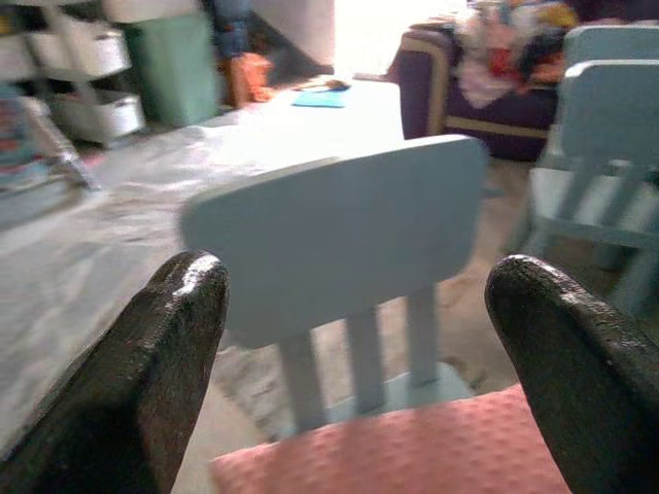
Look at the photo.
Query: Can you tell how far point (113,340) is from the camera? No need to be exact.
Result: Seen from the camera, point (113,340) lies at a depth of 7 cm.
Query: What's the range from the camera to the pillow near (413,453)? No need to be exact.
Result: The pillow near (413,453) appears at a camera distance of 45 cm.
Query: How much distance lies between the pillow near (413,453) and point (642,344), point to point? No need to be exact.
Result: Going straight from the pillow near (413,453) to point (642,344) covers 44 cm.
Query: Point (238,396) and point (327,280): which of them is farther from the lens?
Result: Of the pair point (238,396) and point (327,280), the one farther out is point (238,396).
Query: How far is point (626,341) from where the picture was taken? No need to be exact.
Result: The image puts point (626,341) at a depth of 7 cm.
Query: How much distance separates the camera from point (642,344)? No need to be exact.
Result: The distance between the lens and point (642,344) is 6 cm.
